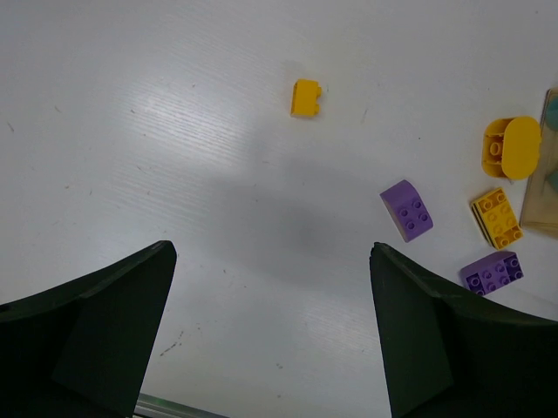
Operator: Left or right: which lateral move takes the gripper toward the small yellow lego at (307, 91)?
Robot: right
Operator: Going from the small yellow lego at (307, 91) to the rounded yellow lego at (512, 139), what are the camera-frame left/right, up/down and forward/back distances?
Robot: 20.5 cm right, 3.9 cm down and 2.2 cm forward
